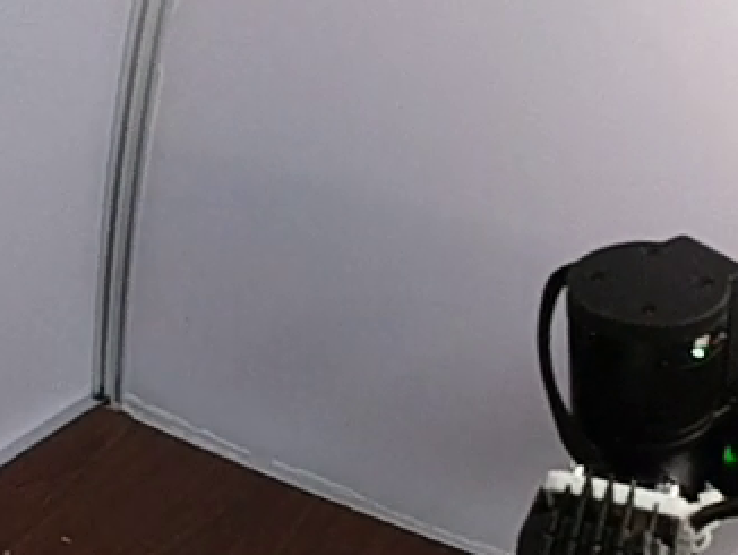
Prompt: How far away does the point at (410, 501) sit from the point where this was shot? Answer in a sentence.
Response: The camera is 81 cm from the point at (410, 501).

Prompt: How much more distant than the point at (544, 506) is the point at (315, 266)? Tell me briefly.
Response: Something like 62 cm.

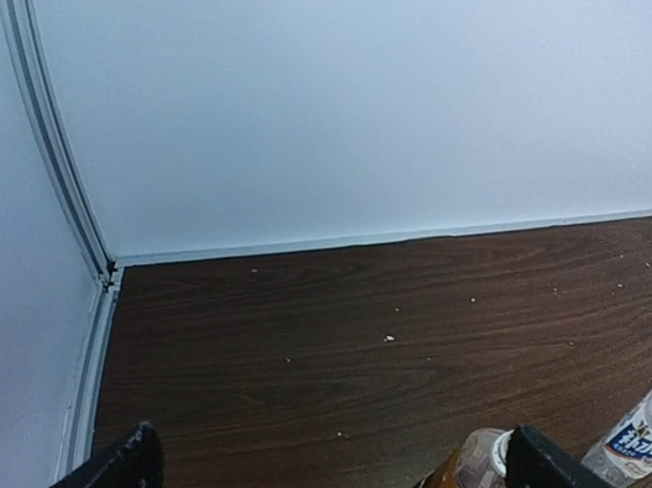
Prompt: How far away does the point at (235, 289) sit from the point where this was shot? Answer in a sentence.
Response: The camera is 56 cm from the point at (235, 289).

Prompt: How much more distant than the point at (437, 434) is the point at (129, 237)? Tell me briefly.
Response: Something like 18 cm.

